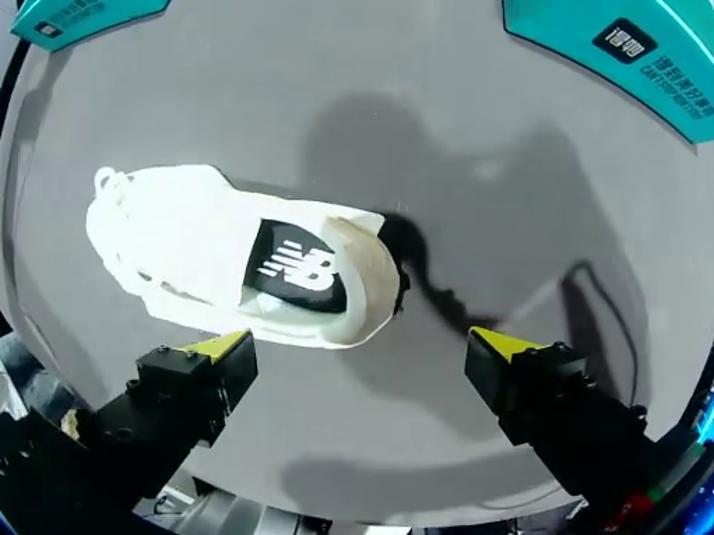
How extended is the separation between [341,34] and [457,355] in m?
0.307

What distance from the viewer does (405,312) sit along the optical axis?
0.796 feet

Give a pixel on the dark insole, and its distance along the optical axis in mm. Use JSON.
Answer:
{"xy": [296, 267], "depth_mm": 202}

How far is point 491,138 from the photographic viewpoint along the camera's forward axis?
0.213 meters

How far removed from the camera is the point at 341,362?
0.833ft

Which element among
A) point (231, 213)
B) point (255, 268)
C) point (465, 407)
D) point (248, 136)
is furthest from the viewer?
point (465, 407)

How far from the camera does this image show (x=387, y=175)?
22.4cm

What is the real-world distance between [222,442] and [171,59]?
43.7cm

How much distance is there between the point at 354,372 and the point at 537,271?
18.6 centimetres

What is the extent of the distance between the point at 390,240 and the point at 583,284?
0.199 m

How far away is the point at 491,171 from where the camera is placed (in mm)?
218

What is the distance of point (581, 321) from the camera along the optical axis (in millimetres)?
235

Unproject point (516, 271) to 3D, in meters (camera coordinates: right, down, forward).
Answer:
(0.137, 0.007, 0.231)

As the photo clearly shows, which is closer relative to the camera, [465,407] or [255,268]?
[255,268]

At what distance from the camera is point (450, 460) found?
0.880 feet

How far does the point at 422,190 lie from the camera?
0.225m

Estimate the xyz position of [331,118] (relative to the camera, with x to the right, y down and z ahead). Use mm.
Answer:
(-21, -121, 219)

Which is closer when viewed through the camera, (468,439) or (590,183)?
(590,183)
